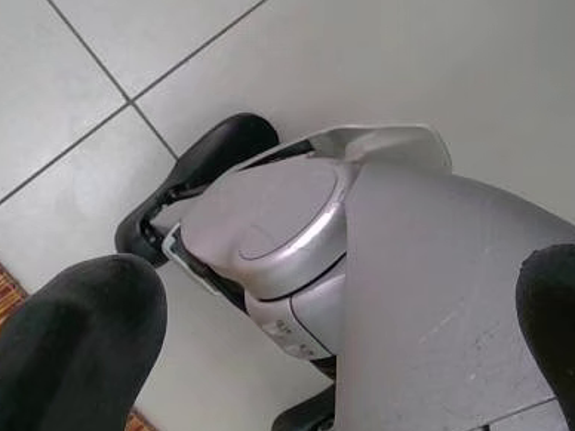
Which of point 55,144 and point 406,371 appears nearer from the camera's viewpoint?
point 406,371

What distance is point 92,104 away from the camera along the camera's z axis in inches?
23.08

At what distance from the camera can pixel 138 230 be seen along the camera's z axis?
23.26 inches

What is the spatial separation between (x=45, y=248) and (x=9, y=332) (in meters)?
0.580

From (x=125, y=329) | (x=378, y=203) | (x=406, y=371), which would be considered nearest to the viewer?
(x=125, y=329)

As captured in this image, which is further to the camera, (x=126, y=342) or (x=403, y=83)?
(x=403, y=83)

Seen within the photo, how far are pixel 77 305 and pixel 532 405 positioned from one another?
0.093 m

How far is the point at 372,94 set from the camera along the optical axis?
2.078ft

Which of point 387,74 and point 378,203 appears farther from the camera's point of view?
point 387,74

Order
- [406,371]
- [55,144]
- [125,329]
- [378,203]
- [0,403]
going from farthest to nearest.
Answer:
1. [55,144]
2. [378,203]
3. [406,371]
4. [125,329]
5. [0,403]

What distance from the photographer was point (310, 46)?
24.20 inches

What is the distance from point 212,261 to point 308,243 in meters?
0.082

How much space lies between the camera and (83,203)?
60.1 centimetres

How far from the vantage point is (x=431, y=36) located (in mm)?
638

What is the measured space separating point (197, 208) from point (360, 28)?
32.5cm

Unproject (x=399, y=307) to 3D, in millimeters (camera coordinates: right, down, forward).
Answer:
(32, 26, 171)

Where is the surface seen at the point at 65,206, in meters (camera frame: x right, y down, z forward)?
(-0.221, -0.009, 0.600)

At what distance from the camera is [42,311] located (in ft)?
0.241

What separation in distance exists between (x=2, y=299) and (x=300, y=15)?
412 mm

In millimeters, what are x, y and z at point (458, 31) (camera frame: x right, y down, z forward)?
(183, -196, 643)

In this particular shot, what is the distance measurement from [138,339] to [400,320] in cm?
9.2

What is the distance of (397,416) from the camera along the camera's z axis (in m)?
0.142

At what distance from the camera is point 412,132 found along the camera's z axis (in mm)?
330
